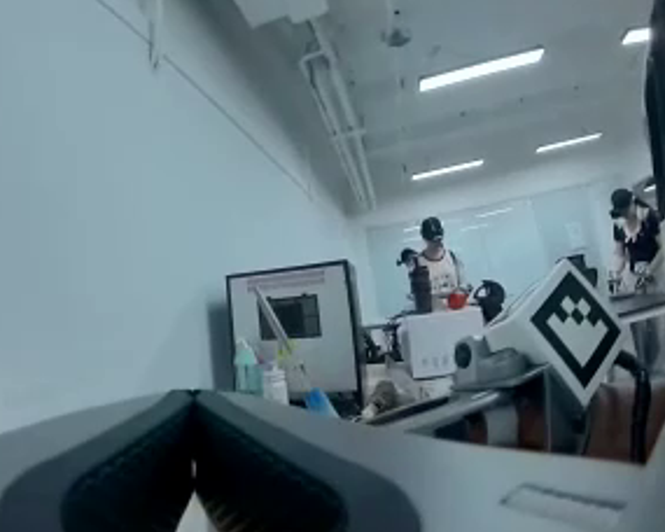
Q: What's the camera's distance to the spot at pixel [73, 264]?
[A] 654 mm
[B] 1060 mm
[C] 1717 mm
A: [A] 654 mm
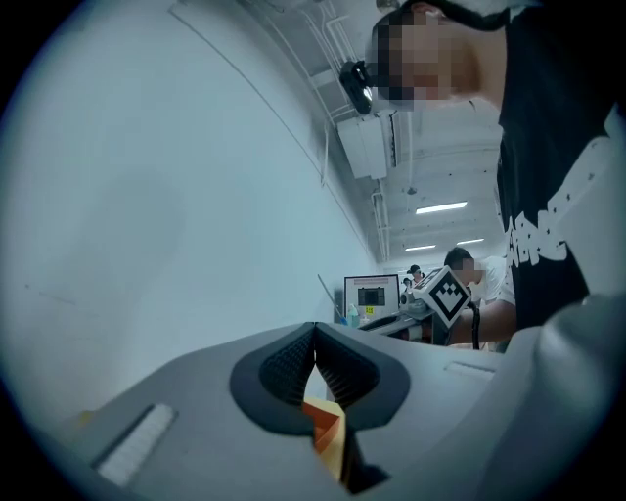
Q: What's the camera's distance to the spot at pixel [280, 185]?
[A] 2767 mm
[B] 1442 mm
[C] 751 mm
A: [C] 751 mm
